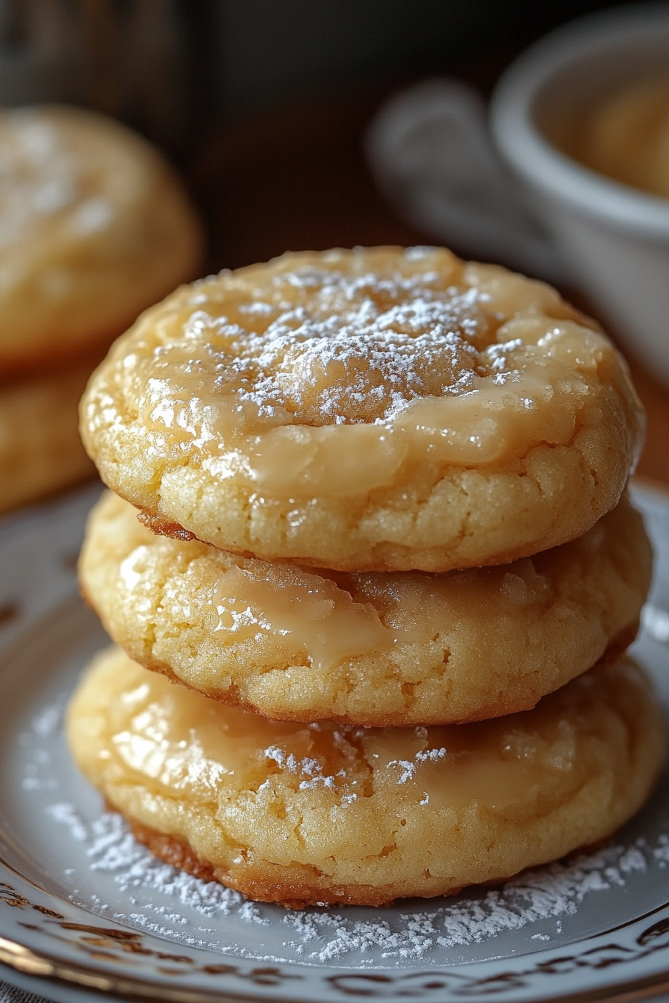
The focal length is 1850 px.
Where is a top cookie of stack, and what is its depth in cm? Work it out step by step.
Pixel: (366, 413)
Edges: (81, 408), (639, 420)
Span in the image = sqrt((639 - 81)^2 + (420 - 408)^2) = 558 px
True span: about 7.3 cm
Depth = focal length * true span / span in the image = 1850 * 7.3 / 558 = 24.2 cm
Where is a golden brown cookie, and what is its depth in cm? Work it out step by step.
Pixel: (364, 621)
Edges: (95, 609), (633, 629)
Span in the image = sqrt((633 - 95)^2 + (629 - 609)^2) = 538 px
True span: about 7.0 cm
Depth = focal length * true span / span in the image = 1850 * 7.0 / 538 = 24.1 cm
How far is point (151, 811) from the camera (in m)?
0.255
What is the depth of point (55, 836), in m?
0.263
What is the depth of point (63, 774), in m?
0.278
